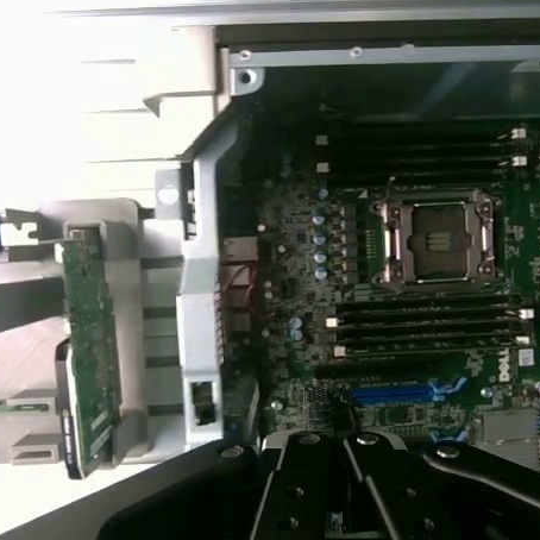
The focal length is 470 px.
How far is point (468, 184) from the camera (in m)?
0.36
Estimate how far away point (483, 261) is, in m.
0.36
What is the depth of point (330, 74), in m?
0.24
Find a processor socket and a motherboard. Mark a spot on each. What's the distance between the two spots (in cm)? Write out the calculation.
Processor socket: pixel (440, 233), depth ≈ 36.1 cm
Motherboard: pixel (429, 302), depth ≈ 36.1 cm
Gap in the image plane ≈ 5.4 cm
Depth gap = 36.1 − 36.1 = 0.0 cm
Total distance = √(gap in the image plane² + depth gap²) = √(5.4² + 0.0²) = 5.4 cm
